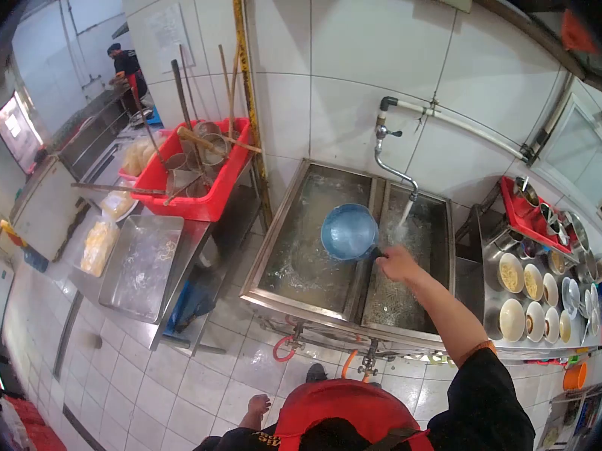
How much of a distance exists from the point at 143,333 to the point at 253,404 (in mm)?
406

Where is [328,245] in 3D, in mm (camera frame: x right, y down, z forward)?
(80, 58, 678)

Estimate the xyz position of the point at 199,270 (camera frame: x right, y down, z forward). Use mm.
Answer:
(-432, 189, 911)

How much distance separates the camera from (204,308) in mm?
872

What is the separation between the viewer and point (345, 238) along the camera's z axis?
0.696m

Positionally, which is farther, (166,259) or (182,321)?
(182,321)

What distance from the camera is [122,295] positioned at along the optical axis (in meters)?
0.574

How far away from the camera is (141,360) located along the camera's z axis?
112.4cm

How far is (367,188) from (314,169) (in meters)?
0.227

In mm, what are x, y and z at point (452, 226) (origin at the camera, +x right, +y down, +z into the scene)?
(575, -3, 747)

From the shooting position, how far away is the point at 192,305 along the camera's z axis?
0.858 metres

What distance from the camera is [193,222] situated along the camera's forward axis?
2.310ft

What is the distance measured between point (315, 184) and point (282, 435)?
0.847 meters

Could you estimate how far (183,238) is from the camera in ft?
2.175

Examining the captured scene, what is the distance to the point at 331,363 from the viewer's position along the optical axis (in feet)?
3.859

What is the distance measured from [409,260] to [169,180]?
30.83 inches

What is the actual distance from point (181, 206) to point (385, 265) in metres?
0.587

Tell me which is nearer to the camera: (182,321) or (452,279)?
(452,279)

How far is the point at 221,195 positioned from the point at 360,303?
0.537 m

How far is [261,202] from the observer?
118.6 centimetres
